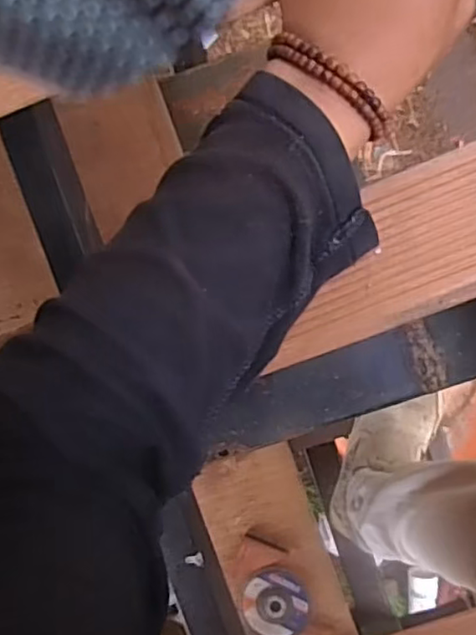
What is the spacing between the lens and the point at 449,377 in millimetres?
422

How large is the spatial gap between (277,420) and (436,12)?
0.262 meters

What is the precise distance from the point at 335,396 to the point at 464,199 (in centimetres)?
16.3

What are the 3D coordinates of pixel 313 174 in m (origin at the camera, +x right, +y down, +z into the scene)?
(0.032, -0.061, 0.274)

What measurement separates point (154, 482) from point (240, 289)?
9.6cm

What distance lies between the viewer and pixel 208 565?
458mm

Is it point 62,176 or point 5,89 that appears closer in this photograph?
point 5,89

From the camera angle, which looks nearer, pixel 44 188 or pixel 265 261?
pixel 265 261

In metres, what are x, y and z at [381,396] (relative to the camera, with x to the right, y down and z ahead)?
(0.098, 0.054, 0.428)

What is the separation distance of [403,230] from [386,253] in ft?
0.047

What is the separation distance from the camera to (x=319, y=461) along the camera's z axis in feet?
2.948

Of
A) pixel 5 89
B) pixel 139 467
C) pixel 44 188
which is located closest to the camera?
pixel 139 467

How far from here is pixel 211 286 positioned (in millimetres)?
272

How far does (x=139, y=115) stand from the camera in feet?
2.621

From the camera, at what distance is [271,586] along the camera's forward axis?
32.28 inches

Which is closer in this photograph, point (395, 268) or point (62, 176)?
point (395, 268)

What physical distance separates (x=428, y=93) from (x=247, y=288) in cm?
133.8

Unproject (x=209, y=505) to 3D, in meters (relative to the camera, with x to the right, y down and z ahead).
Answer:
(-0.037, 0.245, 0.810)

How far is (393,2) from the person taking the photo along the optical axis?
0.849 ft

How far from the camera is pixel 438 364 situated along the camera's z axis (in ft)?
1.385

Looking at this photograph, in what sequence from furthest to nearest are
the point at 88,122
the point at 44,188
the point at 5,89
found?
the point at 88,122
the point at 44,188
the point at 5,89

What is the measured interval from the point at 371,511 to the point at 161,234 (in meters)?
0.529

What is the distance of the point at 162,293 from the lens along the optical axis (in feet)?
0.881
